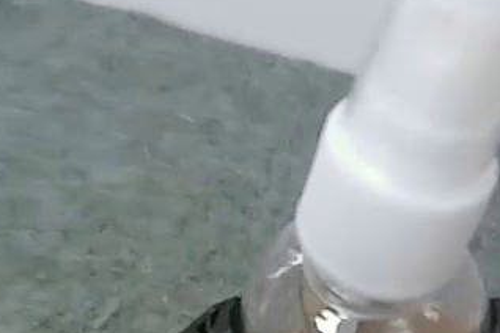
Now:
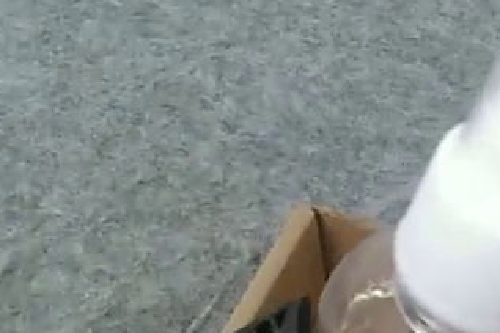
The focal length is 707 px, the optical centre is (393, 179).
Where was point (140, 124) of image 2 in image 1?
[208, 209]
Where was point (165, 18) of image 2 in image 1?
[226, 130]
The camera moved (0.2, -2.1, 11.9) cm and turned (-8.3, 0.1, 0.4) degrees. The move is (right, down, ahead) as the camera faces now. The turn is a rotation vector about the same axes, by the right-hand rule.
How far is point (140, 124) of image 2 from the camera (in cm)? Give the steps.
In image 1: (208, 209)
Lens distortion: small
With the camera's turn undone = (208, 209) rotated by (8.3, -0.1, -0.4) degrees = (206, 108)
Parallax in x = 206 − 140 = 66 px
Pixels from centre = 206 − 393 = -187 px
Depth = (focal length × move right − pixels from centre × move ahead) ÷ parallax = (707 × 0.2 − (-187) × 11.9) ÷ 66 = (141.4 − (-2225.3)) ÷ 66 = 2366.7 ÷ 66 = 35.9 cm
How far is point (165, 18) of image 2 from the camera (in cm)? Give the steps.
In image 1: (226, 130)
Lens distortion: small
With the camera's turn undone = (226, 130) rotated by (8.3, -0.1, -0.4) degrees = (220, 26)
Parallax in x = 220 − 165 = 55 px
Pixels from centre = 220 − 393 = -173 px
Depth = (focal length × move right − pixels from centre × move ahead) ÷ parallax = (707 × 0.2 − (-173) × 11.9) ÷ 55 = (141.4 − (-2058.7)) ÷ 55 = 2200.1 ÷ 55 = 40.0 cm
